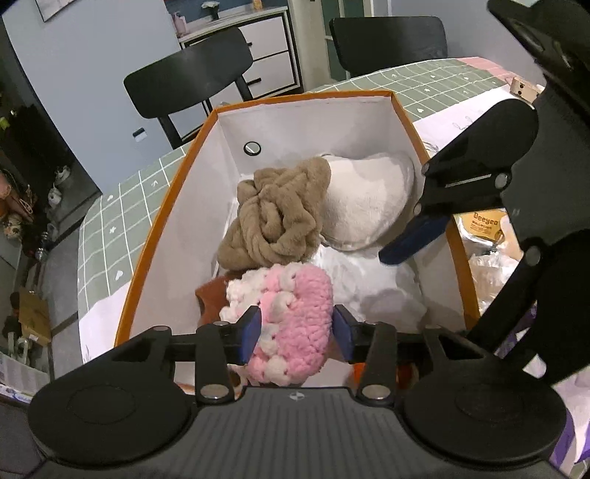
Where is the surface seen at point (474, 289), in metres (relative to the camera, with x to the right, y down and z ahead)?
(0.100, 0.024, 0.131)

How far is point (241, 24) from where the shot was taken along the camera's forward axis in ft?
4.508

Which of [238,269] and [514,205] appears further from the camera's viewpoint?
[238,269]

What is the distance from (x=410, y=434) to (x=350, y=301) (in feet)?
0.564

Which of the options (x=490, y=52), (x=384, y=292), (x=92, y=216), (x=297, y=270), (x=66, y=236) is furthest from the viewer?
(x=66, y=236)

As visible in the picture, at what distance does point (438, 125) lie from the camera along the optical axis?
1.342ft

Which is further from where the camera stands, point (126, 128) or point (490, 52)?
point (126, 128)

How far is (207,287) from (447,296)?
0.205m

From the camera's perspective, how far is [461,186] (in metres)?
0.123

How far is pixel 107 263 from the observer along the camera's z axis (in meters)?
0.339

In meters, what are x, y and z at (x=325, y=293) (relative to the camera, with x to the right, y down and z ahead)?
(0.016, 0.027, 0.156)

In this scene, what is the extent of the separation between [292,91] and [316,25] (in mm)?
609

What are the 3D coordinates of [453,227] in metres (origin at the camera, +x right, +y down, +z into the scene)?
(0.098, -0.012, 0.154)

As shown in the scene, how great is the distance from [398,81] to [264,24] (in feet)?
5.039

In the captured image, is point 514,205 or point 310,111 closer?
point 514,205

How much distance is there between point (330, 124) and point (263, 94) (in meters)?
1.860

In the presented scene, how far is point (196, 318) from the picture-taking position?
0.241 m

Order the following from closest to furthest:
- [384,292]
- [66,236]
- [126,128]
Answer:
[384,292] < [126,128] < [66,236]

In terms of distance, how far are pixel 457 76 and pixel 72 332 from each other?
200.6 centimetres

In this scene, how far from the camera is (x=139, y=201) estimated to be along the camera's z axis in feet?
1.323

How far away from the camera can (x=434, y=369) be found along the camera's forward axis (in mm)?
65

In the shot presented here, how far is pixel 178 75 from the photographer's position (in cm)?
65.2

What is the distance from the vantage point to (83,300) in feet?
1.013
